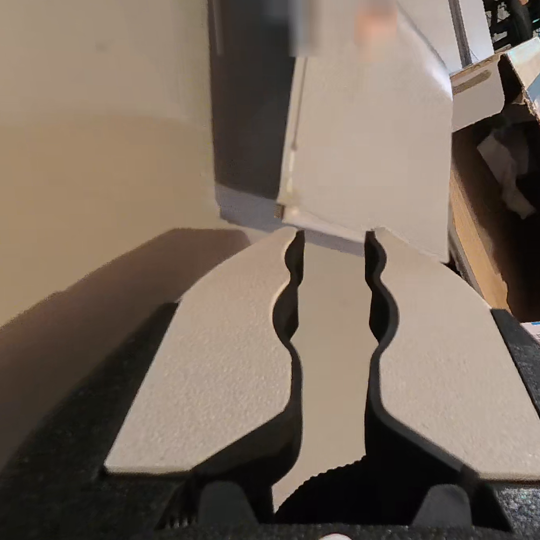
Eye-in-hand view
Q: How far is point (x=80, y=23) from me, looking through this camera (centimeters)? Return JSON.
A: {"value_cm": 15.1}
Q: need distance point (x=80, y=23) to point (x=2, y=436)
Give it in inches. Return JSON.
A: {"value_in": 4.9}
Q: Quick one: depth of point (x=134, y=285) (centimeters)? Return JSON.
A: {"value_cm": 14.5}
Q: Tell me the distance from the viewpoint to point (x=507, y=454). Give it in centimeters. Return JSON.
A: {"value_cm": 6.2}
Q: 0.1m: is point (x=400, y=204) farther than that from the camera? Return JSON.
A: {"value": true}
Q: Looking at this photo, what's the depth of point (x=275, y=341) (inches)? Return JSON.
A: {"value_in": 3.4}
